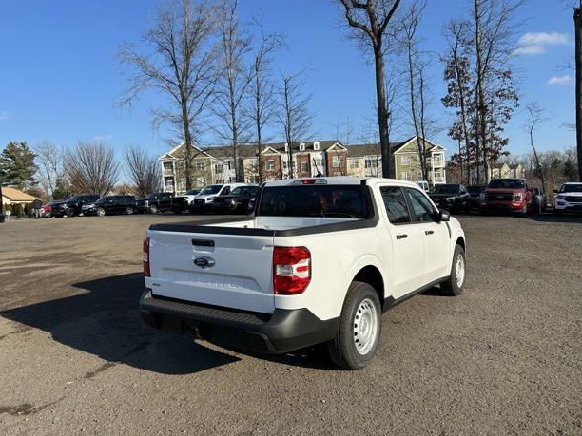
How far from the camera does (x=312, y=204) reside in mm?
5370

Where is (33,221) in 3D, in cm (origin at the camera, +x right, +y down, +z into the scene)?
(-1482, 22, 2617)

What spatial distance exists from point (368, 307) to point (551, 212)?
24.1 metres

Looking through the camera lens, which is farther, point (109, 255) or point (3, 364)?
point (109, 255)

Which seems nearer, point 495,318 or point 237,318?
point 237,318

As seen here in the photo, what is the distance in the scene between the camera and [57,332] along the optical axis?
5636mm

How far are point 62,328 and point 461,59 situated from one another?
3659cm

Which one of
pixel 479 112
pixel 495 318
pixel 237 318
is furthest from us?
pixel 479 112

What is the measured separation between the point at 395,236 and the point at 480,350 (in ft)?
4.60

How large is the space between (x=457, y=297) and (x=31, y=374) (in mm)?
5469

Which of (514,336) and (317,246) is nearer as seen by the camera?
(317,246)

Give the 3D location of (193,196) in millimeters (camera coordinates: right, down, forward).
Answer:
(-6919, -1554, 32240)

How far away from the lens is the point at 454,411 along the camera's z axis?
3356 millimetres

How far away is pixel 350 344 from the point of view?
4.02 metres

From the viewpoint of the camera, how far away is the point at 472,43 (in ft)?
108

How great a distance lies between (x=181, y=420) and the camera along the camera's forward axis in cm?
337

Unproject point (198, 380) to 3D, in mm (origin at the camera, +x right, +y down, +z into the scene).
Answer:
(-828, 1453, 4069)

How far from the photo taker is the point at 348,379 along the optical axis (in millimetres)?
3979

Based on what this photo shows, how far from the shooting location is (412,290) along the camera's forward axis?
5276 millimetres

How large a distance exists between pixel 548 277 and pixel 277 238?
641cm

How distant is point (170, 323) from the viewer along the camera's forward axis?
4120 millimetres

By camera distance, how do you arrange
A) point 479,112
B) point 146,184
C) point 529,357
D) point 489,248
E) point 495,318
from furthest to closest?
point 146,184 > point 479,112 > point 489,248 > point 495,318 > point 529,357

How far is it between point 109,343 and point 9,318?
88.5 inches
